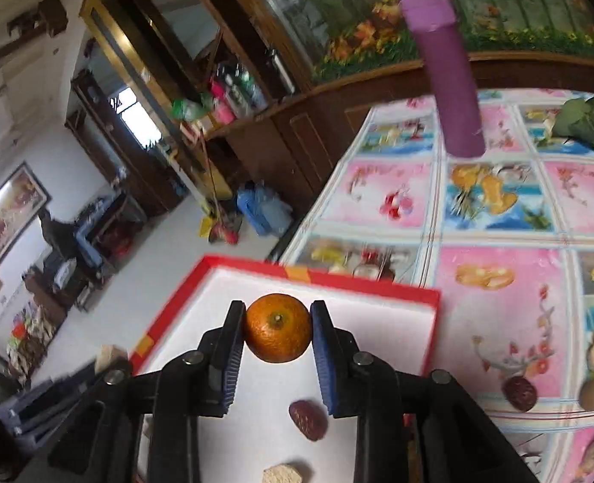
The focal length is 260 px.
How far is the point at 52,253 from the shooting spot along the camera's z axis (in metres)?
2.961

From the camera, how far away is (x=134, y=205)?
10.670 ft

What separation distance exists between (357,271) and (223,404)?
203 mm

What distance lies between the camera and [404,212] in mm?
277

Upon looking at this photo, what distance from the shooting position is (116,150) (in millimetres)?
2832

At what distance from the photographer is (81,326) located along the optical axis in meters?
2.282

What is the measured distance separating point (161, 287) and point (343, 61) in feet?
7.014

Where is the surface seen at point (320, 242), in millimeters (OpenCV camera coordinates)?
(26, 1, 293)

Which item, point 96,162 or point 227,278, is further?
point 96,162

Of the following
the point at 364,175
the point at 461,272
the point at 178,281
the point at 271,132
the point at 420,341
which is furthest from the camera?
the point at 178,281

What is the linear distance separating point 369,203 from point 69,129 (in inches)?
214.39

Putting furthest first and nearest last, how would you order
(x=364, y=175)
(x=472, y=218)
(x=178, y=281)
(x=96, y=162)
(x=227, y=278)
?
(x=96, y=162)
(x=178, y=281)
(x=364, y=175)
(x=227, y=278)
(x=472, y=218)

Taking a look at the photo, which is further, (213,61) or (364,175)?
(213,61)

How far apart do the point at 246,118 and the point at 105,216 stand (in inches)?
103.87

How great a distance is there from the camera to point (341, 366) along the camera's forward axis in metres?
0.074

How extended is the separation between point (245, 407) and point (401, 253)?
0.195m

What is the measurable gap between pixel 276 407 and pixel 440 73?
0.374m

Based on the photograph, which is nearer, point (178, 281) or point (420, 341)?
point (420, 341)

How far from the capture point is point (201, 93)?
1.731 m

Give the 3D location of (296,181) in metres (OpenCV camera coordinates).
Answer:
(0.001, -0.361, 1.561)

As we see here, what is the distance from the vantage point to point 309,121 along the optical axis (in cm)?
133.0

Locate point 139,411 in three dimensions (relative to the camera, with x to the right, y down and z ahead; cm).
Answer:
(-4.6, 5.2, 5.7)

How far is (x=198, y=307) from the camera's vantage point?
0.939 feet
